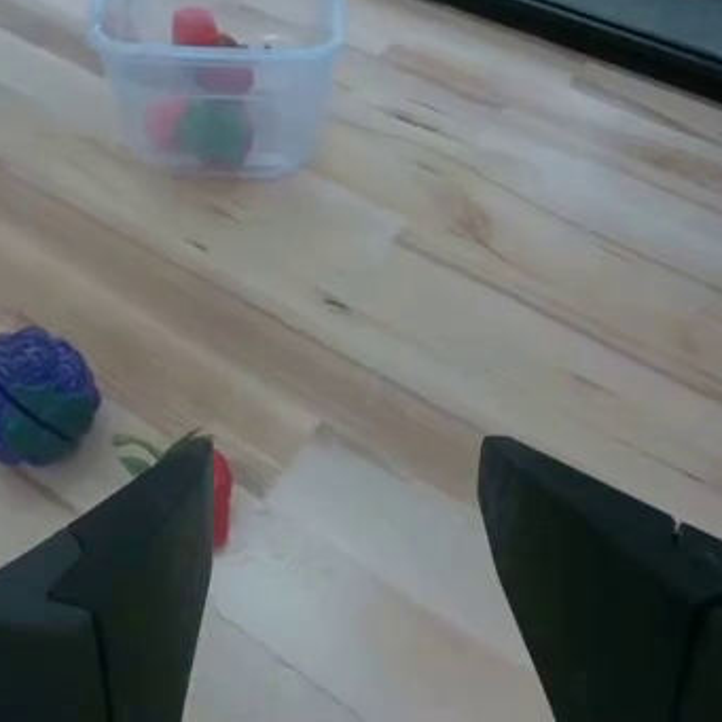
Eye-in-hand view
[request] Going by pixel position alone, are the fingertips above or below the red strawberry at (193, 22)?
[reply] The fingertips appear below the red strawberry at (193, 22) in the image.
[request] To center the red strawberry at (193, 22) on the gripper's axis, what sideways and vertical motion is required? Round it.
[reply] Shift 7 cm left and 9 cm up.
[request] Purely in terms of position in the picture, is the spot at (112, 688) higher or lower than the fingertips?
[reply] The spot at (112, 688) is lower in the picture.
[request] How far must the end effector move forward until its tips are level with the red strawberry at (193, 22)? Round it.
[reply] 38 cm forward.
